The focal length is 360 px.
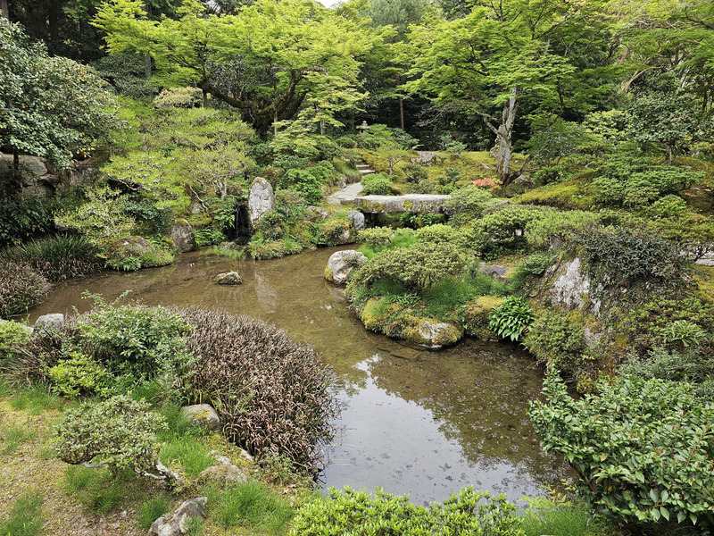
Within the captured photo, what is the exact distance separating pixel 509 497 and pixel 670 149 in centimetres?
1043

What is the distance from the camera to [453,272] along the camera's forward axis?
27.9 ft

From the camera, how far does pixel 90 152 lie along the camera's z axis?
45.3 ft

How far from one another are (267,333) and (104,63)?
65.6ft

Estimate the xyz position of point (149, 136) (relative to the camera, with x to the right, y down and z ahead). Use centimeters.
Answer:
(-829, -526, 1424)

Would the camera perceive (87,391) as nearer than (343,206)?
Yes

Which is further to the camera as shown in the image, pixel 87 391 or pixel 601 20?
pixel 601 20

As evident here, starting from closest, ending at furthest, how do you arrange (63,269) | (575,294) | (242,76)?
(575,294) → (63,269) → (242,76)

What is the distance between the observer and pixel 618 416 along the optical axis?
297 centimetres

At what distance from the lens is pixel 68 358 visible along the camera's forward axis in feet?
16.8

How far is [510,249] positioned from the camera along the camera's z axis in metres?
10.2

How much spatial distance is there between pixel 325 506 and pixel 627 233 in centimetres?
676

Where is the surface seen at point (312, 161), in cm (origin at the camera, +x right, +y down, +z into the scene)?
(-236, -570, 1906)

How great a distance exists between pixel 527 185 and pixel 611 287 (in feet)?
35.8

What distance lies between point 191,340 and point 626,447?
219 inches

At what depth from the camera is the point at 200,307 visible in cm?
927

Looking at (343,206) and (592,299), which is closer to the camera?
(592,299)

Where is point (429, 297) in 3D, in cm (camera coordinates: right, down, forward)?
(180, 72, 884)

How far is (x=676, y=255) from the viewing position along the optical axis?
19.1 feet

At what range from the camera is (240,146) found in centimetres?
1609

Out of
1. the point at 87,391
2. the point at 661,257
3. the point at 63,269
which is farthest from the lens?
the point at 63,269

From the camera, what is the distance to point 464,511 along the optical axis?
3012 millimetres

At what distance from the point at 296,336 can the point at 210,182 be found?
407 inches
